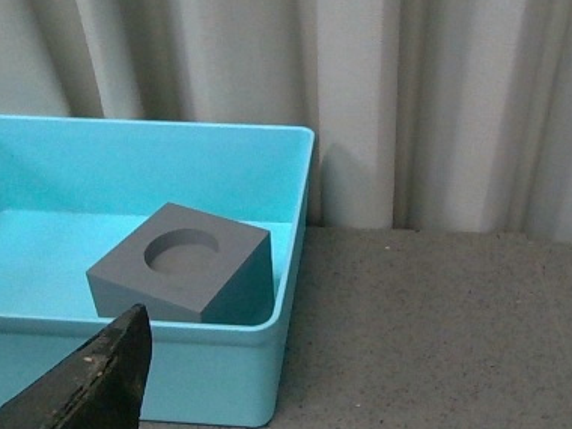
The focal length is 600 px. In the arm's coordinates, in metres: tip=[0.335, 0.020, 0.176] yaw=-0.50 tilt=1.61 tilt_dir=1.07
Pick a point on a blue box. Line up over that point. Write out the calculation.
Blue box: pixel (6, 377)
Going straight down, the gripper lands: below the picture
Offset right in the picture ~ -0.214 m
Offset up in the picture ~ 0.189 m
Picture right, in the arm's axes = (cos(yaw), sin(yaw)) = (cos(-0.50), sin(-0.50)) = (0.878, -0.479)
Picture up, in the arm's axes = (-sin(yaw), cos(yaw)) = (0.479, 0.878)
Move = offset right * picture right + offset up * picture up = -0.214 * (0.878, -0.479) + 0.189 * (0.479, 0.878) = (-0.097, 0.268) m
Goal = tip + move = (0.335, 0.020) + (-0.097, 0.268) = (0.238, 0.288) m
Distance to move = sqrt((-0.097)**2 + 0.268**2) = 0.285 m
Already lined up (within 0.02 m)? 0.285 >= 0.02, so no
